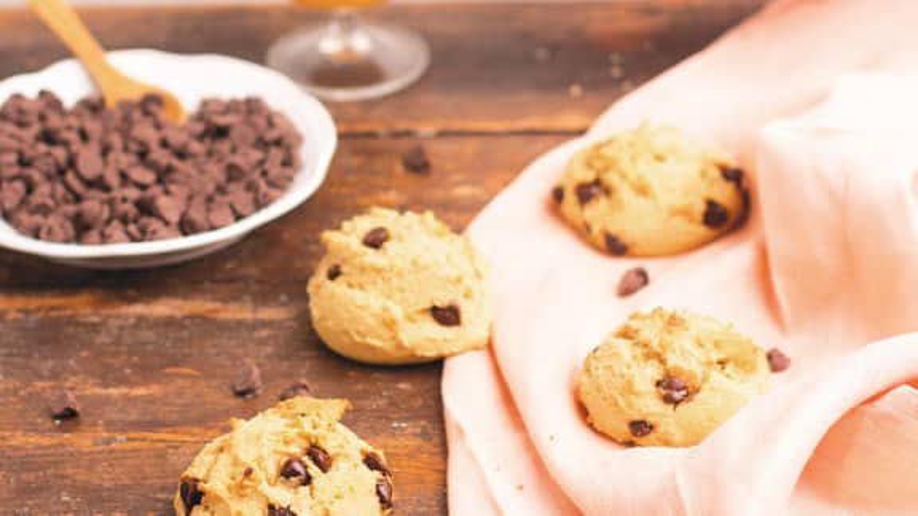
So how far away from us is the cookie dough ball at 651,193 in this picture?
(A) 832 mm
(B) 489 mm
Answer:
(B) 489 mm
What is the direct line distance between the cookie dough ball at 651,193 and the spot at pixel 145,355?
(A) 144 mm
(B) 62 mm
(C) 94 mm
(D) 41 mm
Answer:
(A) 144 mm
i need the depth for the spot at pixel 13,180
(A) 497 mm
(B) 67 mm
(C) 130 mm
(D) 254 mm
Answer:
(A) 497 mm
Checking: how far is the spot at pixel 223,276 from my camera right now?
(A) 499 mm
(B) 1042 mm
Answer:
(A) 499 mm
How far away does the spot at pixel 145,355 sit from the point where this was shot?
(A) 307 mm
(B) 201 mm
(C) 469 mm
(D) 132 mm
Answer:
(C) 469 mm
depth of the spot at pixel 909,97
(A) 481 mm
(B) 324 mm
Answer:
(A) 481 mm
